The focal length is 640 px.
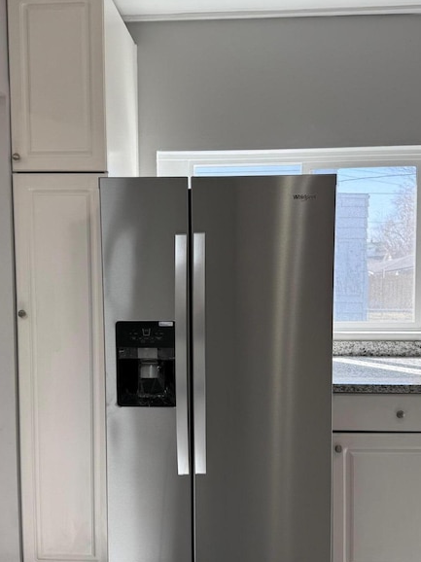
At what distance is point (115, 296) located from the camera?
229cm

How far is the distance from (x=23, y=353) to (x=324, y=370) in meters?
1.15

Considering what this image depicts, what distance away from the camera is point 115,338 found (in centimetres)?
230

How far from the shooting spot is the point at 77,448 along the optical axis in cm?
249

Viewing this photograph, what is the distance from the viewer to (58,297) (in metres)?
2.47

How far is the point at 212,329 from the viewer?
2.26 meters

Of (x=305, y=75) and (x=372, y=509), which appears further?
(x=305, y=75)

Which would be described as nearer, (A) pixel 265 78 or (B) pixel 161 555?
(B) pixel 161 555

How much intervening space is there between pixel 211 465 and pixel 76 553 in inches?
28.3

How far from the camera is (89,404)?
2.48 metres

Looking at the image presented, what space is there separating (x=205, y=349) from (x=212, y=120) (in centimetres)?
125

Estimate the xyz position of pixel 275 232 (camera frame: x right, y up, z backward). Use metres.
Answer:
(0.22, 0.16, -2.23)

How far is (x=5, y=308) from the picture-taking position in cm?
246

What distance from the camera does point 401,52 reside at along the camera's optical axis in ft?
9.80

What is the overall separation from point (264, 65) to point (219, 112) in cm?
29

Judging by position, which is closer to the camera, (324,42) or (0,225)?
(0,225)

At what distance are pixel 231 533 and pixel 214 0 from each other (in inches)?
85.8

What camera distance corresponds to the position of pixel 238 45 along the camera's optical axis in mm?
3012

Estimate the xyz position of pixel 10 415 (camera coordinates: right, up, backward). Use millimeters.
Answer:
(-777, -523, -2467)

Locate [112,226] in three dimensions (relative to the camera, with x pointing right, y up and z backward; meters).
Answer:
(-0.34, 0.19, -2.26)

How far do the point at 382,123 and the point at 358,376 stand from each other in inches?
46.8
